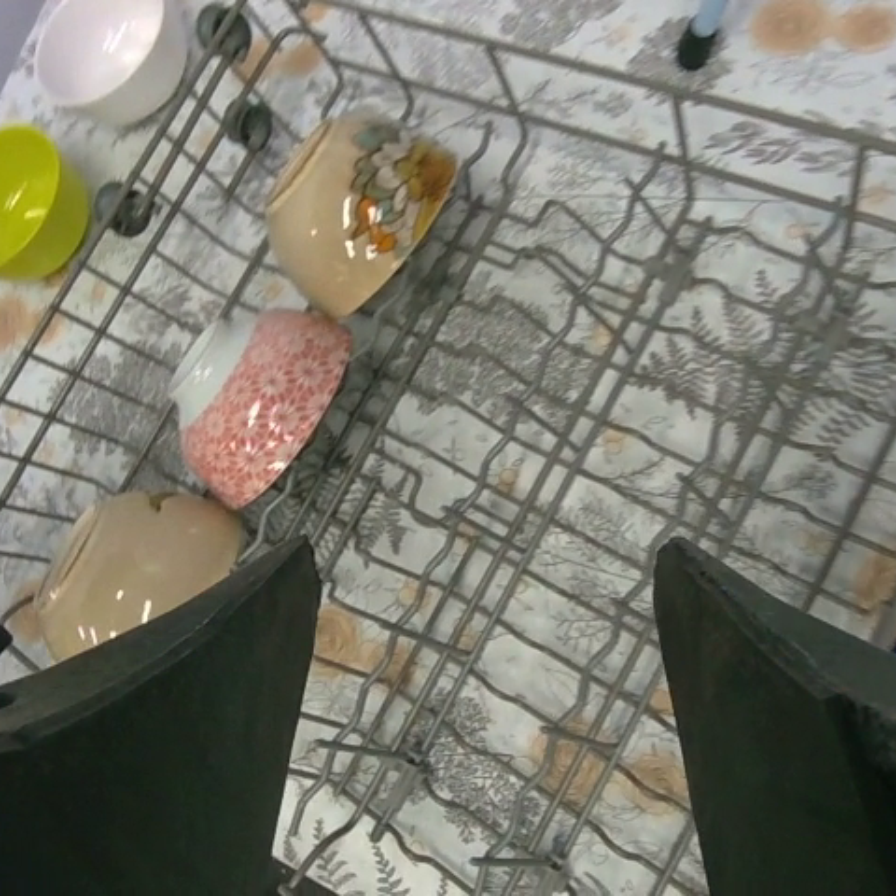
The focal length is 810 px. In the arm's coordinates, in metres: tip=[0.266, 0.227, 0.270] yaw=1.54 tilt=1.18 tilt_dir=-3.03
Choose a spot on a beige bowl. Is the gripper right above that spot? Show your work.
Beige bowl: pixel (361, 191)
Spot straight below the gripper: (668, 640)
Offset right in the image ~ -0.118 m
Offset up in the image ~ 0.207 m
Image right, in the arm's axes = (cos(yaw), sin(yaw)) = (cos(1.54), sin(1.54)) = (0.031, 1.000)
Image up, in the arm's axes = (-sin(yaw), cos(yaw)) = (-1.000, 0.031)
Move = offset right * image right + offset up * image up = -0.118 * (0.031, 1.000) + 0.207 * (-1.000, 0.031) = (-0.211, -0.112) m
Goal = tip + move = (0.266, 0.227) + (-0.211, -0.112) = (0.055, 0.115) m
Distance to move = sqrt((-0.211)**2 + (-0.112)**2) = 0.239 m
Lined up (within 0.02 m)? 0.239 >= 0.02, so no
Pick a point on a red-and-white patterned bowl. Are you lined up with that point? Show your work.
Red-and-white patterned bowl: pixel (256, 378)
Spot straight below the gripper: (668, 640)
Offset right in the image ~ -0.173 m
Offset up in the image ~ 0.121 m
Image right, in the arm's axes = (cos(yaw), sin(yaw)) = (cos(1.54), sin(1.54)) = (0.031, 1.000)
Image up, in the arm's axes = (-sin(yaw), cos(yaw)) = (-1.000, 0.031)
Move = offset right * image right + offset up * image up = -0.173 * (0.031, 1.000) + 0.121 * (-1.000, 0.031) = (-0.126, -0.169) m
Goal = tip + move = (0.266, 0.227) + (-0.126, -0.169) = (0.140, 0.058) m
Distance to move = sqrt((-0.126)**2 + (-0.169)**2) = 0.211 m
Lined up (within 0.02 m)? 0.211 >= 0.02, so no
